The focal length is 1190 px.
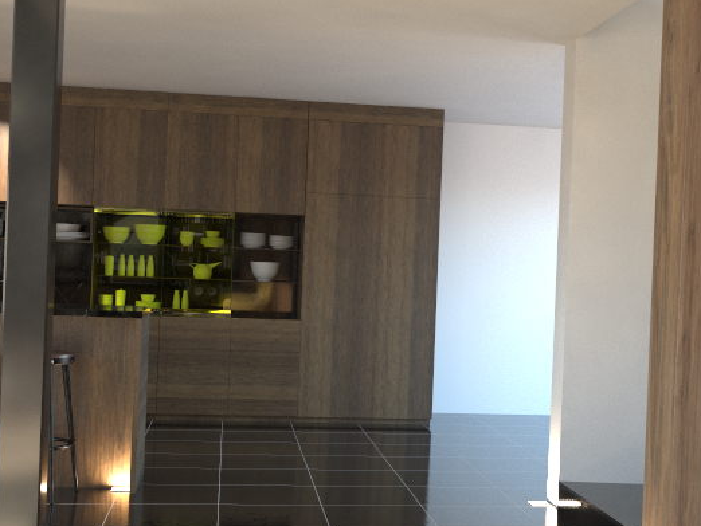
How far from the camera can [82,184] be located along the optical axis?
32.2 ft

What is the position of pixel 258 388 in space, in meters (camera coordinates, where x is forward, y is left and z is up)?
(9.94, 0.76, -1.04)

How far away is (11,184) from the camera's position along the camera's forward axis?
16.3 feet

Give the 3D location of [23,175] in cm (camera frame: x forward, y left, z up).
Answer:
(497, 133, 36)

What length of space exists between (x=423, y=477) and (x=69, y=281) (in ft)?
14.2

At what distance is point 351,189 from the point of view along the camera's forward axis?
10.0 m

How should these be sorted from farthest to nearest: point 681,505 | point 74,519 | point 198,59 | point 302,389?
point 302,389 → point 198,59 → point 74,519 → point 681,505

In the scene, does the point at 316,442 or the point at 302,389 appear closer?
the point at 316,442

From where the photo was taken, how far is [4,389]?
4966mm

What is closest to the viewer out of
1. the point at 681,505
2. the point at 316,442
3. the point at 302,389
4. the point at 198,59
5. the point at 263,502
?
the point at 681,505

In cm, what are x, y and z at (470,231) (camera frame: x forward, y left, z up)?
(1101, -112, 29)

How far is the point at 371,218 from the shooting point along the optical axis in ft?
32.9

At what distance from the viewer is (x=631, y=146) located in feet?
22.1

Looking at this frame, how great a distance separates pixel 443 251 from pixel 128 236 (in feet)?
9.34

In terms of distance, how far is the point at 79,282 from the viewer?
34.7ft

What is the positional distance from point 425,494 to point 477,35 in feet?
8.89

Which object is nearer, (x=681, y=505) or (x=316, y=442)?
(x=681, y=505)

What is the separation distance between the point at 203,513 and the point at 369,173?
14.2ft

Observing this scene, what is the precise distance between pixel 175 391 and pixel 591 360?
4235mm

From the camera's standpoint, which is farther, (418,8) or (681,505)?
(418,8)

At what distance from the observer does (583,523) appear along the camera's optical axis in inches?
246

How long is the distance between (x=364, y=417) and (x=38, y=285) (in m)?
5.39

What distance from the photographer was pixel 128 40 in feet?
24.9
